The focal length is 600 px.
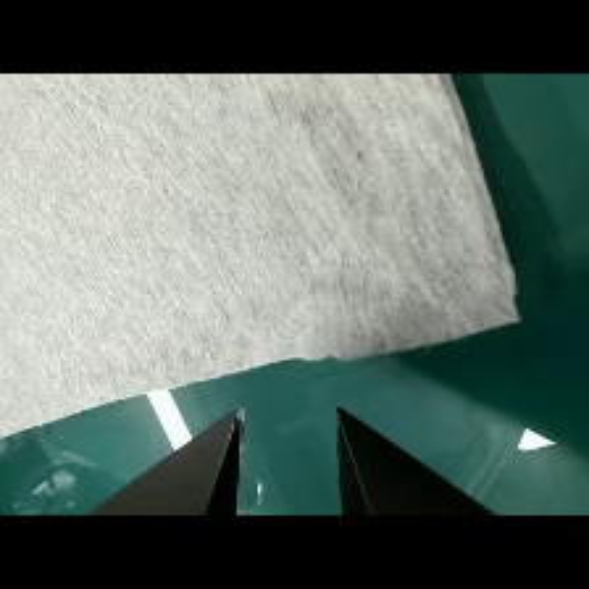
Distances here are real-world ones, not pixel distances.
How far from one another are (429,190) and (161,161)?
0.093 meters

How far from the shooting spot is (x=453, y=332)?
0.157 metres

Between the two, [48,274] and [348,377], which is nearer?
[348,377]

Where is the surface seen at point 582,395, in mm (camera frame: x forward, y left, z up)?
(147, -79, -17)

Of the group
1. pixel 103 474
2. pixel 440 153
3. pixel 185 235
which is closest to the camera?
pixel 440 153

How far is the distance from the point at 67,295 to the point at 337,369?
12.5 centimetres

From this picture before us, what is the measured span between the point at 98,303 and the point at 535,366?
16.1 centimetres

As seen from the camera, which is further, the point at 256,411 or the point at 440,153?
the point at 256,411

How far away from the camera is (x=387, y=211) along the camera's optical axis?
15.4 centimetres

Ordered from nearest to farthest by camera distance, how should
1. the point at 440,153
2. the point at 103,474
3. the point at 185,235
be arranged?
the point at 440,153
the point at 185,235
the point at 103,474

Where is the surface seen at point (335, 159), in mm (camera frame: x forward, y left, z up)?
(161, -21, 45)

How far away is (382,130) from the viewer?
15.1 centimetres

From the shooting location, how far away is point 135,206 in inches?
8.37

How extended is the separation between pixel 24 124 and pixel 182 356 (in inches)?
4.26

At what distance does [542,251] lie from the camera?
0.464 ft

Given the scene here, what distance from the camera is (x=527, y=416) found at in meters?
0.157

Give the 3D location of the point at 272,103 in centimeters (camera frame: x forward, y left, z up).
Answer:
(16.8, -0.5, 6.2)

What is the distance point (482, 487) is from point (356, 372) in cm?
4.8

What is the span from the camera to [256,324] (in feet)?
0.647

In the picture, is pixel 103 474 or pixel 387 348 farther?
pixel 103 474

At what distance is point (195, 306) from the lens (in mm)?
211

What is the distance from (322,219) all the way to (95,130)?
9.4cm

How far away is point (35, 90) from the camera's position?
22.2cm
